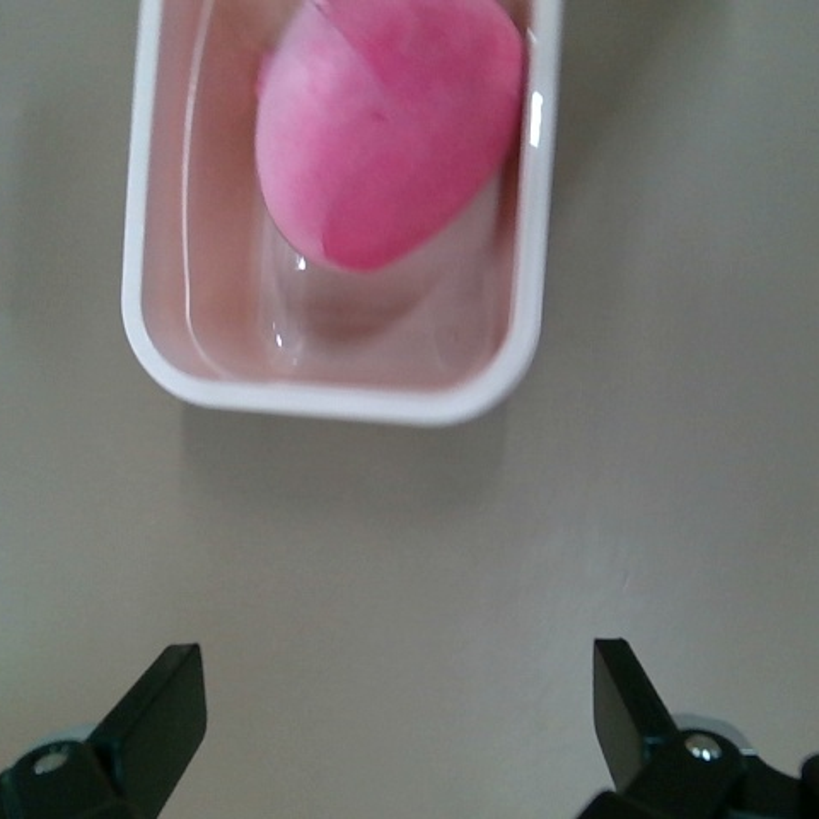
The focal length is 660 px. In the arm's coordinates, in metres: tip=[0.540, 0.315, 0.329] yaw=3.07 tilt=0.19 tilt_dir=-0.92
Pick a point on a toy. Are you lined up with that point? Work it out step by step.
Toy: pixel (386, 137)
Going straight down, the gripper lands at: (480, 503)
Gap right in the picture ≈ -0.040 m
Gap up in the picture ≈ 0.218 m
Picture right, in the arm's axes = (cos(yaw), sin(yaw)) = (cos(3.07), sin(3.07)) = (-0.997, 0.072)
Picture up, in the arm's axes = (-sin(yaw), cos(yaw)) = (-0.072, -0.997)
Move = gap right × picture right + gap up × picture up = -0.040 × (-0.997, 0.072) + 0.218 × (-0.072, -0.997) = (0.024, -0.220) m
New position = tip + move = (0.540, 0.315) + (0.024, -0.220) = (0.564, 0.095) m
Length of the move = √(0.024² + (-0.220)²) = 0.221 m
Lined up (within 0.02 m)? 0.221 ≥ 0.02, so no
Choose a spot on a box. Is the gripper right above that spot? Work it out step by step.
Box: pixel (151, 325)
Going straight down, the gripper lands at: (480, 503)
Gap right in the picture ≈ -0.178 m
Gap up in the picture ≈ 0.118 m
Picture right, in the arm's axes = (cos(yaw), sin(yaw)) = (cos(3.07), sin(3.07)) = (-0.997, 0.072)
Picture up, in the arm's axes = (-sin(yaw), cos(yaw)) = (-0.072, -0.997)
Move = gap right × picture right + gap up × picture up = -0.178 × (-0.997, 0.072) + 0.118 × (-0.072, -0.997) = (0.169, -0.130) m
New position = tip + move = (0.540, 0.315) + (0.169, -0.130) = (0.709, 0.185) m
Length of the move = √(0.169² + (-0.130)²) = 0.213 m
Lined up (within 0.02 m)? 0.213 ≥ 0.02, so no
